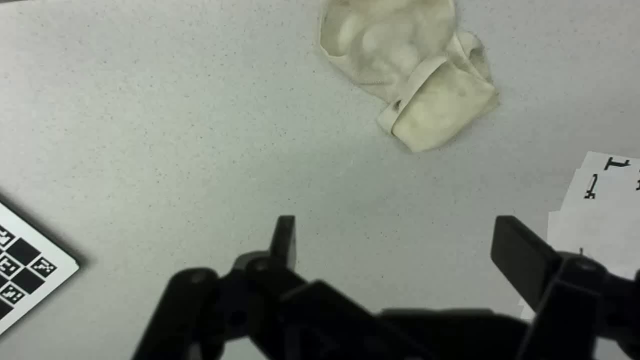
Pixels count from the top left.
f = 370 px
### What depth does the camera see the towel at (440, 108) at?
449 mm.

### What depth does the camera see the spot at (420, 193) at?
521 mm.

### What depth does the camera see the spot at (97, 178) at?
460 mm.

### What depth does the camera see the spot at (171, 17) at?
406 mm.

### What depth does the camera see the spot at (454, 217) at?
544 mm.

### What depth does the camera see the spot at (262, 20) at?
420 mm.

